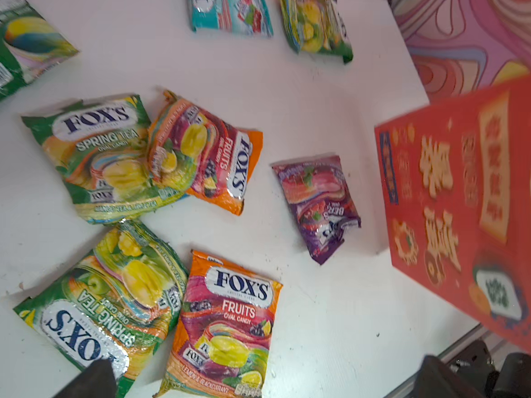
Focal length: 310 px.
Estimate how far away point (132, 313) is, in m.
0.325
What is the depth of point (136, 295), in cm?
33.0
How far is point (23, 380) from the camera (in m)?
0.301
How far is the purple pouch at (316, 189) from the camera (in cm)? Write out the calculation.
Real span ~ 14.0 cm
Opposite edges: (303, 157), (340, 245)
Span in the image = sqrt((340 - 303)**2 + (245 - 157)**2) = 95 px
Distance from the camera = focal length * real span / span in the image = 310 * 14.0 / 95 = 45.7 cm
